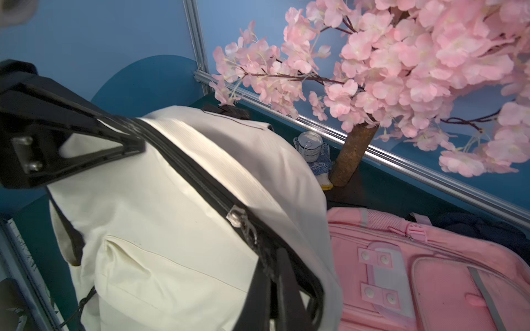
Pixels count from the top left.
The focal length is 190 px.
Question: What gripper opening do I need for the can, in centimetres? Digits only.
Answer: 7.3

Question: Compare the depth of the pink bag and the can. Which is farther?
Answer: can

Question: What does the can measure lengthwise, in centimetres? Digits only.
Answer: 10.2

